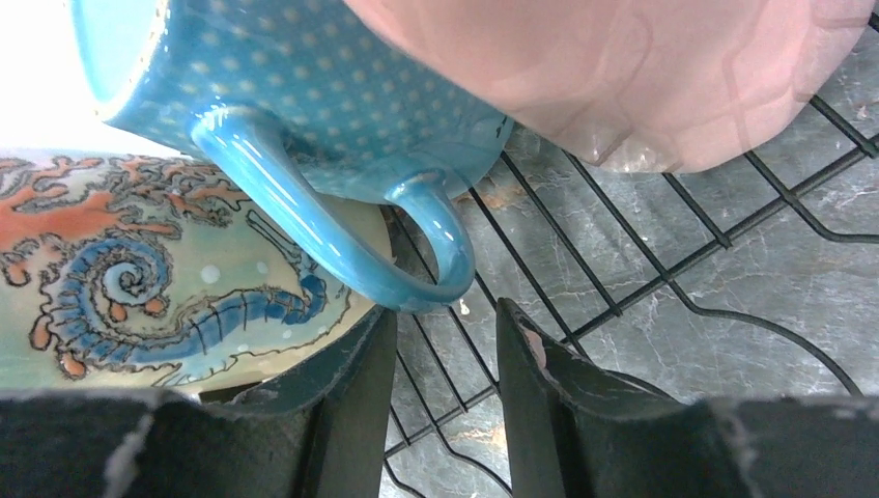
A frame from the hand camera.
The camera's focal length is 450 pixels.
[request] Assuming x increases rightward, does the light blue cup @ column 260, row 83 have a larger x-coordinate than the image's centre pixel?
a. yes
b. no
[reply] b. no
[request] Sweeping your eyes across from the right edge, would the dish rack @ column 850, row 150 be seen after or before the midpoint?
a. before
b. after
[reply] a. before
[request] If the dish rack @ column 850, row 150 were dragged vertically to the bottom of the photo, would the bottom-right quarter contain it?
a. no
b. yes
[reply] b. yes
